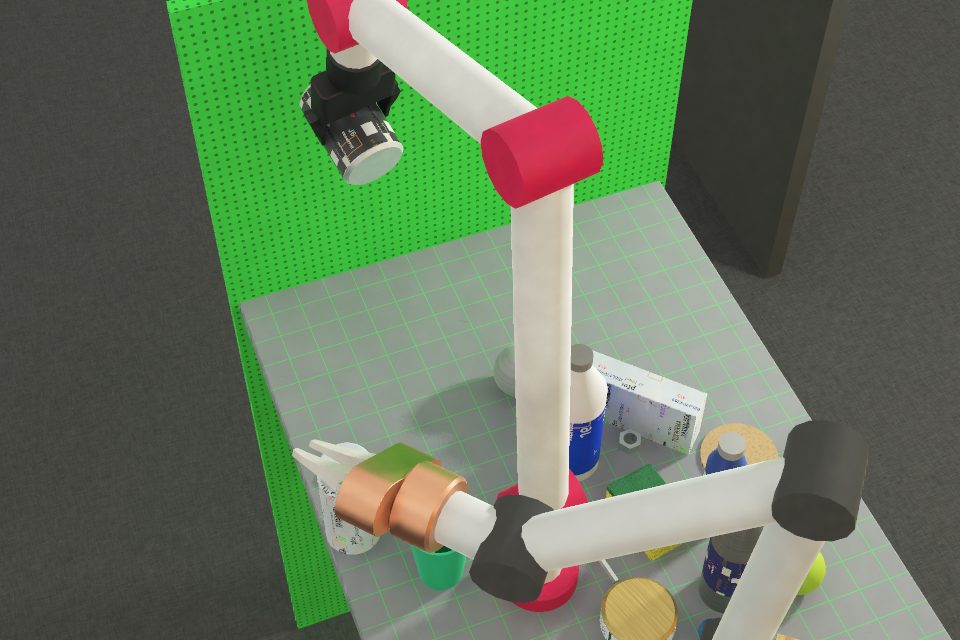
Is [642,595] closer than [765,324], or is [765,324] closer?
[642,595]

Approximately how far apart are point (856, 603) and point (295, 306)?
796mm

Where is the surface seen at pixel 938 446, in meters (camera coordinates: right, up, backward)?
(0.910, -0.251, -2.930)

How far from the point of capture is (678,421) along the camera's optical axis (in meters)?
1.756

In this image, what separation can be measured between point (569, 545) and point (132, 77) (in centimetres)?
262.1

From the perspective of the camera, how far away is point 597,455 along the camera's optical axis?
5.773ft

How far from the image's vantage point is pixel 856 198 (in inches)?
131.58

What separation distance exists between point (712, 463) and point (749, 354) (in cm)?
27.4

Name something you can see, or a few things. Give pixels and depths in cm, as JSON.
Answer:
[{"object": "can", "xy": [638, 611], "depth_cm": 163.1}, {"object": "nut", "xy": [632, 436], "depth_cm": 180.7}]

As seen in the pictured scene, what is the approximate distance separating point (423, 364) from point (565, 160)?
0.750 metres

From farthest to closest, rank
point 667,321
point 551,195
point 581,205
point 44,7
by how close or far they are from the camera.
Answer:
point 44,7 > point 581,205 > point 667,321 > point 551,195

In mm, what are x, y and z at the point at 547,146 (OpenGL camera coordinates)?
(53, 136, -1161)

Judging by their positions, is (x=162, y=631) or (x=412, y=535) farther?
(x=162, y=631)

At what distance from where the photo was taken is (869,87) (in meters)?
3.567

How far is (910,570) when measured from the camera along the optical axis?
9.054 feet

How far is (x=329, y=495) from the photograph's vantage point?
63.50 inches

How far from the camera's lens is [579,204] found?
2.053 metres

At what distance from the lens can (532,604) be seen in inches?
65.01
